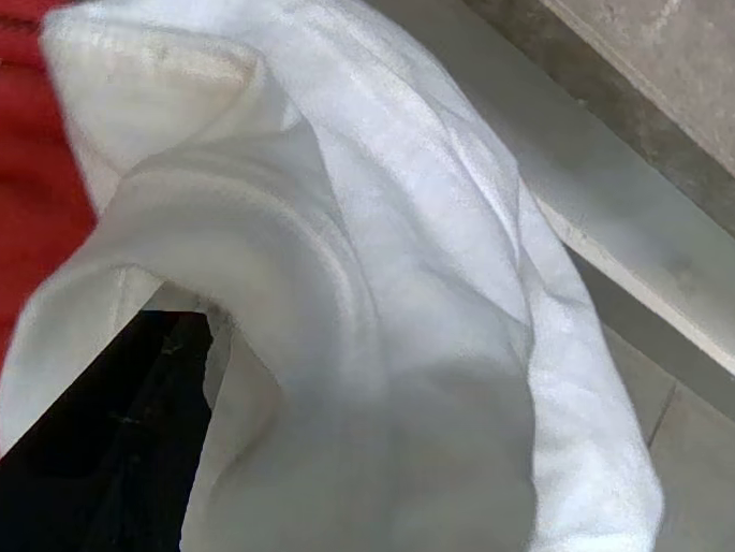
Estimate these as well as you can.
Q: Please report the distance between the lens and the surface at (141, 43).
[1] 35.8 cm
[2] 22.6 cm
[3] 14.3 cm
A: 3
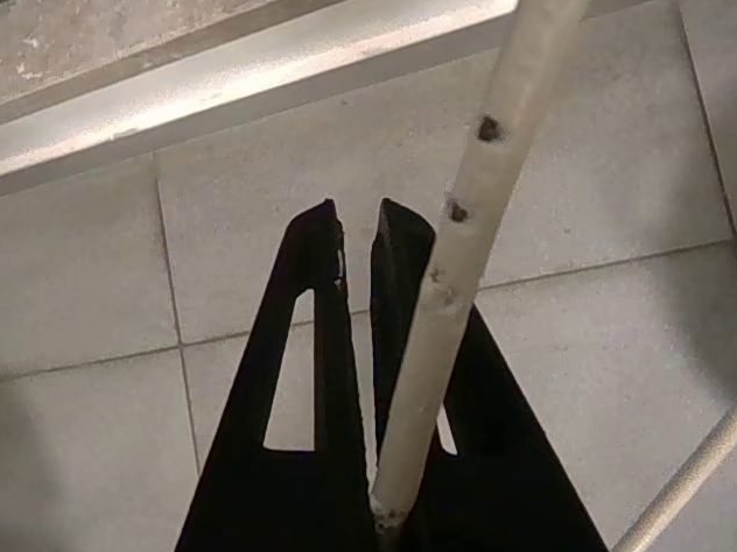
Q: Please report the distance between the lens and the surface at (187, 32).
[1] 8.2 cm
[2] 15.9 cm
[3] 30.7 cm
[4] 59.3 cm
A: 4
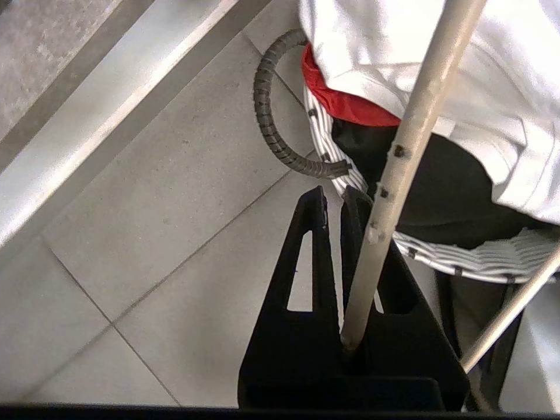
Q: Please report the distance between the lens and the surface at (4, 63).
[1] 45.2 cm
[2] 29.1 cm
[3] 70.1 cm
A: 1
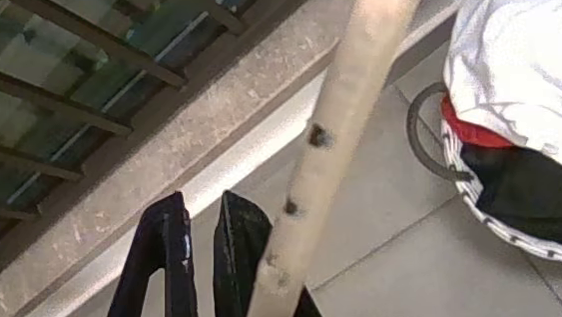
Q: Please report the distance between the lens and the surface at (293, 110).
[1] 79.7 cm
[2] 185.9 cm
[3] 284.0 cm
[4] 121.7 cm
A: 4
